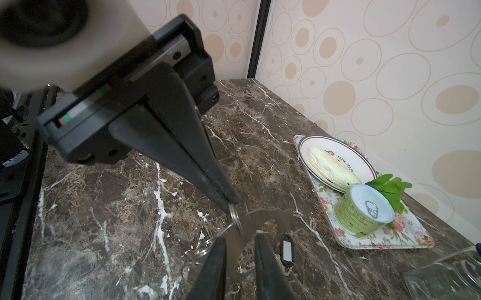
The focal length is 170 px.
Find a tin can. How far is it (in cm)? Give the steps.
Pixel: (363, 209)
Endpoints: (344, 229), (381, 194)
Apparent span = √((381 − 344)² + (229 − 194)²) = 51 px
Real span ≈ 9.3 cm
Depth = focal length × real span / apparent span = 170 × 9.3 / 51 = 31.0 cm
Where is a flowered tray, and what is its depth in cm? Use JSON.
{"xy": [409, 235], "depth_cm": 34.1}
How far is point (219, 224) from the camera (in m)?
0.292
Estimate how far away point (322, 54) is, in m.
0.572
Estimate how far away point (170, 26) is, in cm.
9.9
